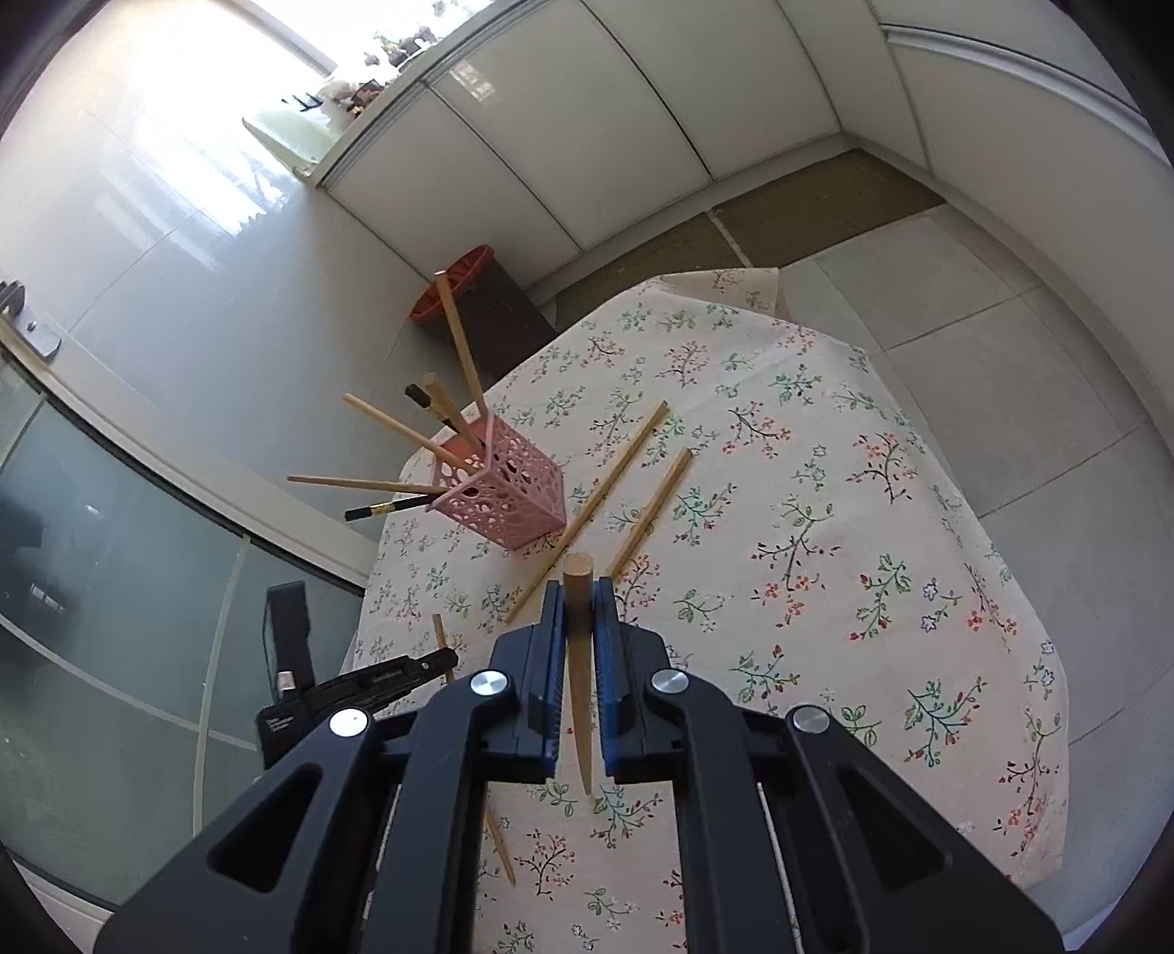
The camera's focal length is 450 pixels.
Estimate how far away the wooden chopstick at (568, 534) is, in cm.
39.9
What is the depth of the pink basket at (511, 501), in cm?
40.2
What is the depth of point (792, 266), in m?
0.751
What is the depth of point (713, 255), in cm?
91.1
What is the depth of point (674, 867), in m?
0.197
